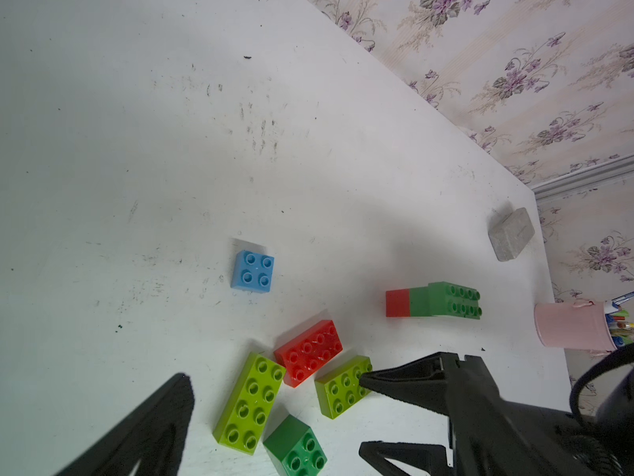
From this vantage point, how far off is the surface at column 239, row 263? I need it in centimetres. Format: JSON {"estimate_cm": 24.2}
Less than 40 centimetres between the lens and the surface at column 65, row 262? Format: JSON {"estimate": true}
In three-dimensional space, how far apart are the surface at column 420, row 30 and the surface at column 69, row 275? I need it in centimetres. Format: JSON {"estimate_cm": 55.8}
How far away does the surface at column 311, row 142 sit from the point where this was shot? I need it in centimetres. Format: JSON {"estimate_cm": 34.4}
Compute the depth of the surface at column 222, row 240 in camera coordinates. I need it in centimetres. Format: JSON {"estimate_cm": 25.7}
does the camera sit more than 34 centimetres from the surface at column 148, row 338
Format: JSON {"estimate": false}
